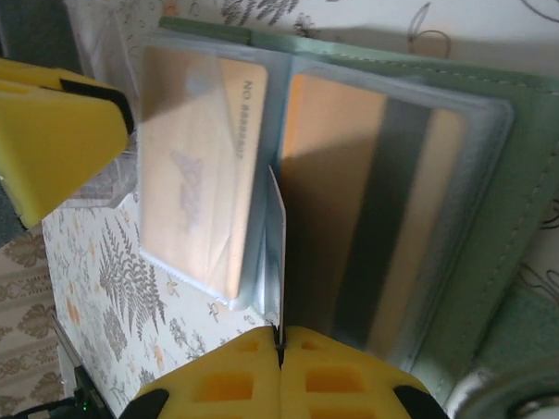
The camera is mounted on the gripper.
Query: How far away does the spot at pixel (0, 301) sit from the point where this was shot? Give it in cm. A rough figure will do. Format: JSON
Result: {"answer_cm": 62}
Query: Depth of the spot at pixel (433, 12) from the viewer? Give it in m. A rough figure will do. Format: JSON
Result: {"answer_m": 0.08}
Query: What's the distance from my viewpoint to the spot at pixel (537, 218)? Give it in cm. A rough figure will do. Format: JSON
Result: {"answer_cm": 7}
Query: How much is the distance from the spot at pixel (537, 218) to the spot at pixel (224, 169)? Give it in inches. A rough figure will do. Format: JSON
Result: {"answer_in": 3}
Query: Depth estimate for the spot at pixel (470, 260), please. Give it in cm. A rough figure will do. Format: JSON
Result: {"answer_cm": 8}
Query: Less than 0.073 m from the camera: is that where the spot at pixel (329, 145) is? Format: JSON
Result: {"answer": false}
